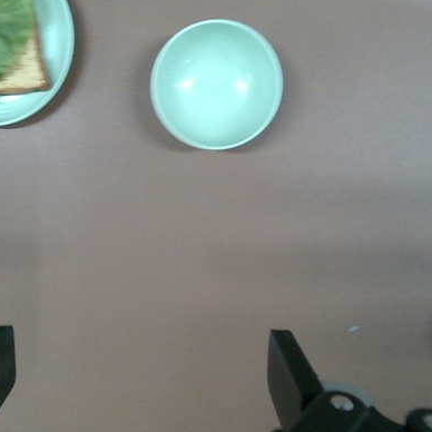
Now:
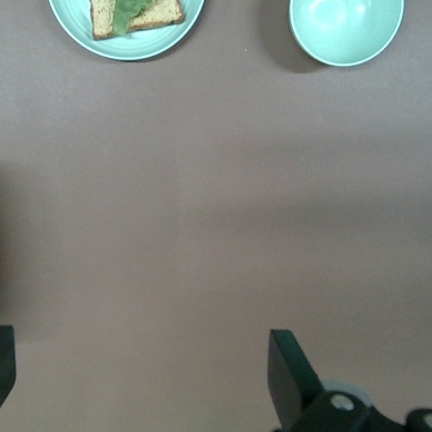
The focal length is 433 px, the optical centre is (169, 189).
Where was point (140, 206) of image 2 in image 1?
out of view
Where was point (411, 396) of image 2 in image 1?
out of view
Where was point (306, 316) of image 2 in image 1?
[183, 429]
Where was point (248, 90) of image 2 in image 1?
[121, 166]
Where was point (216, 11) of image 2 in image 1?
[88, 80]
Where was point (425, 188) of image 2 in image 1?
[323, 290]
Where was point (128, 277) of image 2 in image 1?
out of view
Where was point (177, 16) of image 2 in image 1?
[40, 83]
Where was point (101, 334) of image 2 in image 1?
out of view
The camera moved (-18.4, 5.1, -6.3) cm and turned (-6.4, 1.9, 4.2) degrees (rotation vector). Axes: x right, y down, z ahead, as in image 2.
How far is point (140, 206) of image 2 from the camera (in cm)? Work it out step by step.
In image 1: out of view, so can't triangulate
Depth ~ 60.0 cm
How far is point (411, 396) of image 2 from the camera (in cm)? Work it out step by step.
In image 1: out of view, so can't triangulate
Depth ~ 66.5 cm
